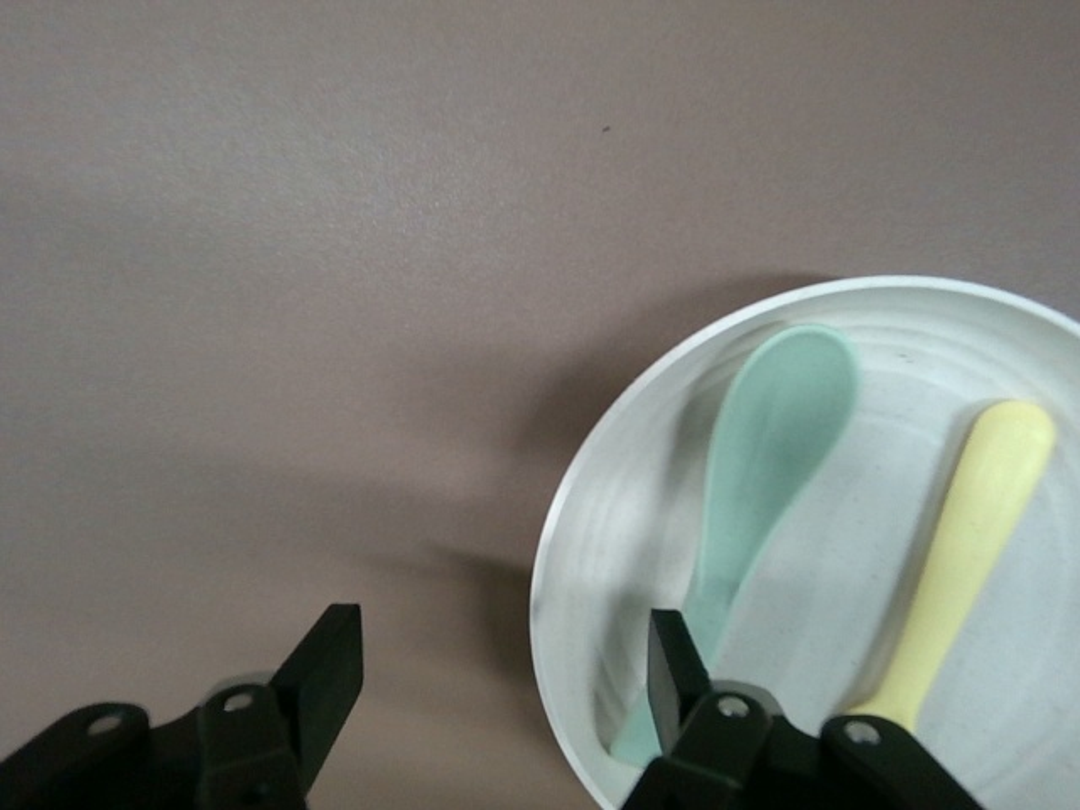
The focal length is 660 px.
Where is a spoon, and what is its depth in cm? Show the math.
Location: (788, 404)
Edges: (692, 576), (829, 330)
Size in the image = sqrt((829 - 692)**2 + (576 - 330)**2) = 282 px
Real size ~ 8.4 cm
Distance from the camera = focal length * real size / size in the image = 660 * 8.4 / 282 = 19.7 cm
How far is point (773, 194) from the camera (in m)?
0.200
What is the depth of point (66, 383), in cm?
21.0
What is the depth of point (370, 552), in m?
0.218
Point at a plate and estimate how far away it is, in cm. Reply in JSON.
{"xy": [947, 346], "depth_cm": 20.2}
